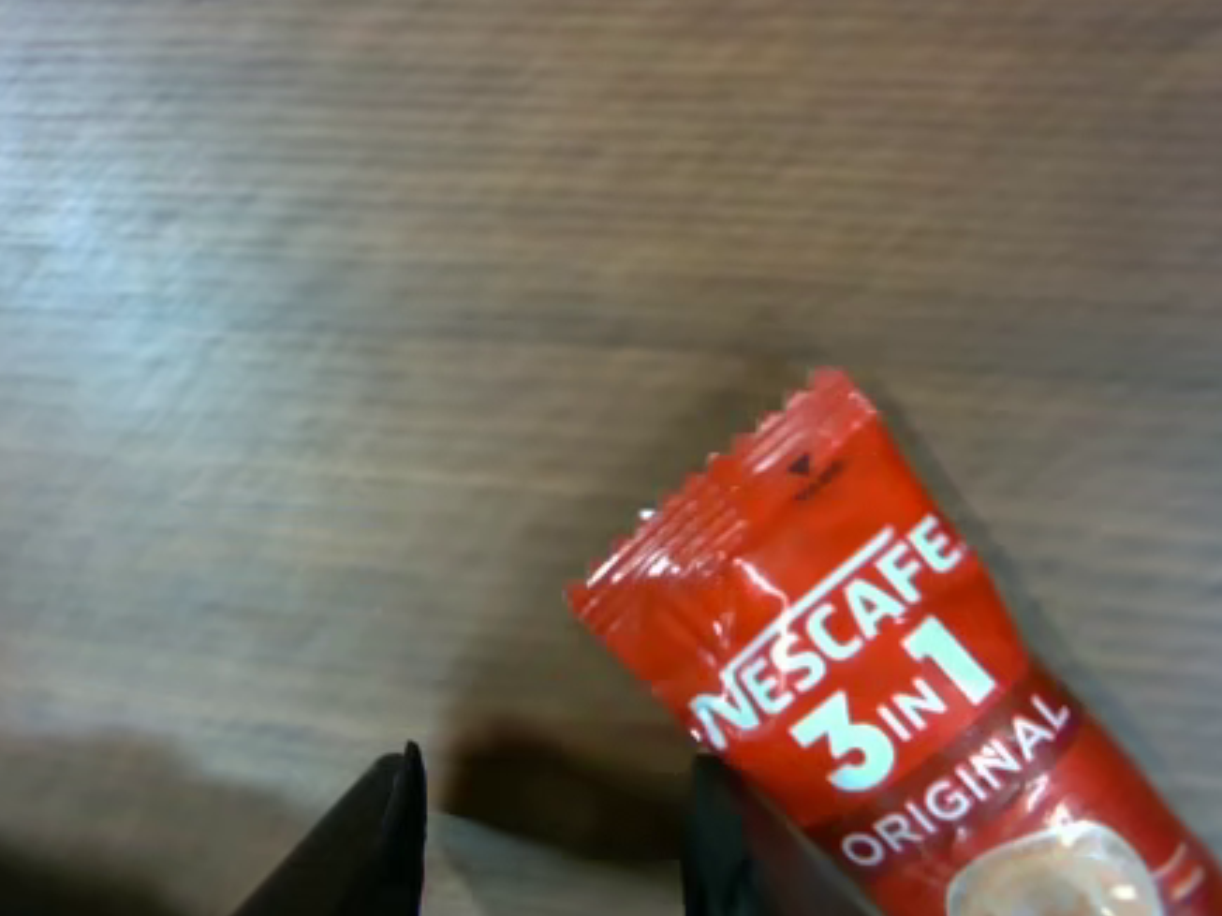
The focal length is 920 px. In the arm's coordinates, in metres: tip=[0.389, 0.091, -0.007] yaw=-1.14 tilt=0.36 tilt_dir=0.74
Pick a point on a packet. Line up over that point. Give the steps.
Packet: at (790, 602)
Spot straight below the gripper: (557, 776)
Offset right in the image ≈ 0.022 m
Offset up in the image ≈ 0.024 m
Image right, in the arm's axes = (cos(yaw), sin(yaw)) = (cos(-1.14), sin(-1.14)) = (0.418, -0.909)
Image up, in the arm's axes = (-sin(yaw), cos(yaw)) = (0.909, 0.418)
Move = offset right × image right + offset up × image up = 0.022 × (0.418, -0.909) + 0.024 × (0.909, 0.418) = (0.031, -0.010) m
New position = tip + move = (0.389, 0.091) + (0.031, -0.010) = (0.420, 0.081) m
Distance to move = √(0.031² + (-0.010)²) = 0.033 m
Lined up to begin with (within 0.02 m)? 0.033 ≥ 0.02, so no
